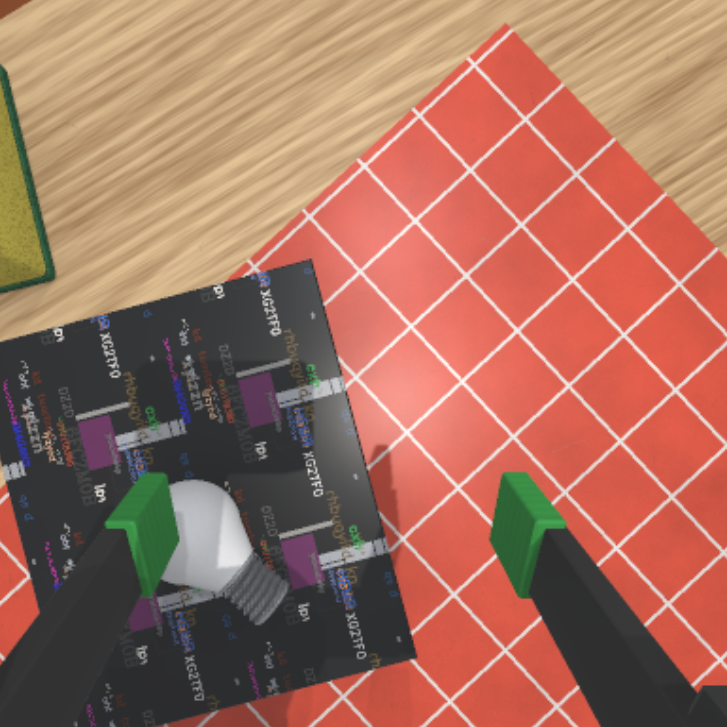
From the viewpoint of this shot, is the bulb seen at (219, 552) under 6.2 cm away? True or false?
False

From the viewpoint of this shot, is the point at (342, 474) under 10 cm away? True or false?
False

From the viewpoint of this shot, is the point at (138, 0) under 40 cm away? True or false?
True

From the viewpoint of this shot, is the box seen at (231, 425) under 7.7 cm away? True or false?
False

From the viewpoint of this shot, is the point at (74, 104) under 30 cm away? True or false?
True

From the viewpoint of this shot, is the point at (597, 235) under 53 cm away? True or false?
True

